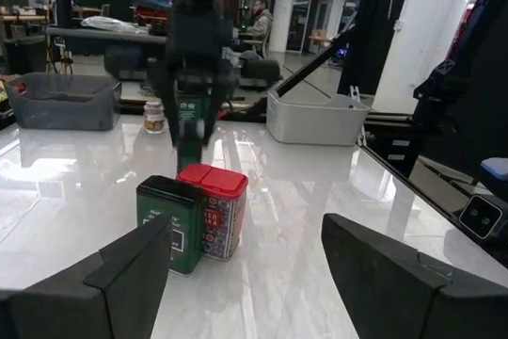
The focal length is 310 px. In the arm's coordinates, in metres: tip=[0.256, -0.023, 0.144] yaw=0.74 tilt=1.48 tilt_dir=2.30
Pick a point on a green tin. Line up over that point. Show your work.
Green tin: at (168, 197)
Going straight down, the gripper lands: below the image
Error right in the image ≈ -0.048 m
Error up in the image ≈ 0.137 m
Image right, in the arm's axes = (cos(yaw), sin(yaw)) = (cos(0.74), sin(0.74)) = (0.738, 0.674)
Image up, in the arm's axes = (-sin(yaw), cos(yaw)) = (-0.674, 0.738)
Move = error right * image right + error up * image up = -0.048 * (0.738, 0.674) + 0.137 * (-0.674, 0.738) = (-0.128, 0.069) m
Target = tip + move = (0.256, -0.023) + (-0.128, 0.069) = (0.128, 0.046) m
Distance to move = sqrt((-0.128)^2 + 0.069^2) = 0.145 m
Lined up before the move (within 0.02 m)? 0.145 >= 0.02, so no
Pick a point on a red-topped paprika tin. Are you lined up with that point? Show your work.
Red-topped paprika tin: at (223, 184)
Going straight down, the gripper lands: below the image
Error right in the image ≈ -0.001 m
Error up in the image ≈ 0.165 m
Image right, in the arm's axes = (cos(yaw), sin(yaw)) = (cos(0.74), sin(0.74)) = (0.738, 0.674)
Image up, in the arm's axes = (-sin(yaw), cos(yaw)) = (-0.674, 0.738)
Move = error right * image right + error up * image up = -0.001 * (0.738, 0.674) + 0.165 * (-0.674, 0.738) = (-0.112, 0.121) m
Target = tip + move = (0.256, -0.023) + (-0.112, 0.121) = (0.144, 0.098) m
Distance to move = sqrt((-0.112)^2 + 0.121^2) = 0.165 m
Lined up (within 0.02 m)? 0.165 >= 0.02, so no
